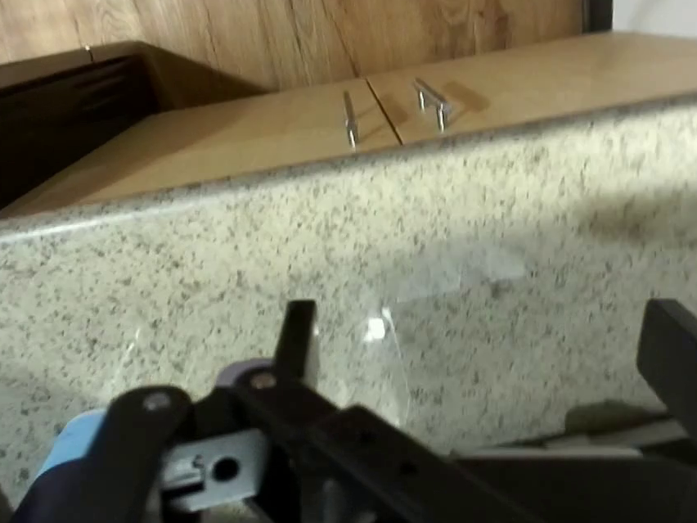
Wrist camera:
Query: Which is the more faraway one, the point at (258, 417) or the speckled countertop seen at (467, 216)? Answer in a sentence.
Result: The speckled countertop seen at (467, 216) is farther.
Query: Camera-wise, the point at (359, 482) or the point at (105, 361), which is closer? Tell me briefly.
Result: The point at (359, 482).
Query: I'd like to know how much farther the point at (382, 120) is than the point at (66, 336) from where the camera is. Tell me briefly.
Result: Something like 22.7 cm.
Query: Based on this photo, what's the distance between the speckled countertop seen at (467, 216) and the point at (382, 120)? Tell me briefly.
Result: Around 28.8 cm, point to point.
